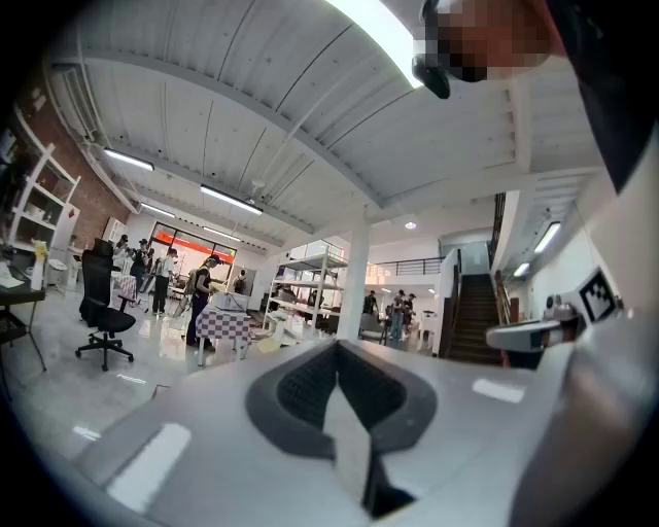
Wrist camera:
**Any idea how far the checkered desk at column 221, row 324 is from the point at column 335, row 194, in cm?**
255 cm

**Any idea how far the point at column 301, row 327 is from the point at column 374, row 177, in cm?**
276 cm

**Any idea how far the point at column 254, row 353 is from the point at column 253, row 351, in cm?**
7 cm

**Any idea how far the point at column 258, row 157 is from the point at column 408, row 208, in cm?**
226 cm

